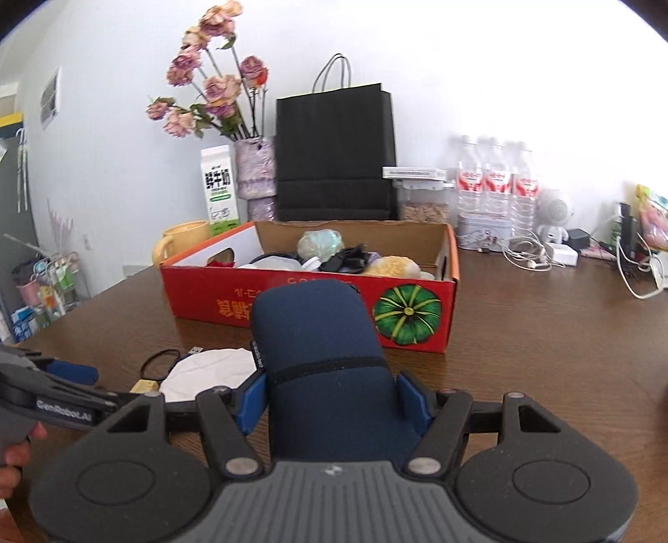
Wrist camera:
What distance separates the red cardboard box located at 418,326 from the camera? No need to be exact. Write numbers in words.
two hundred fifty-six millimetres
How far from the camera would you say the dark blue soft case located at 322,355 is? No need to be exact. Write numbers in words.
one hundred twenty-nine millimetres
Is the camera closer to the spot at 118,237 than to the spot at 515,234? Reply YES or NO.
NO
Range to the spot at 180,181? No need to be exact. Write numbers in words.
eight hundred seventy-four millimetres
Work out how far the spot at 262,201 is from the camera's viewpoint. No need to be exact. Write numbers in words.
six hundred ninety-one millimetres
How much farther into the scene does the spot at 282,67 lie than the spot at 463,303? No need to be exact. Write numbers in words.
two hundred sixty-eight millimetres
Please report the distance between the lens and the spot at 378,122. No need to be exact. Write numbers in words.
five hundred eighteen millimetres
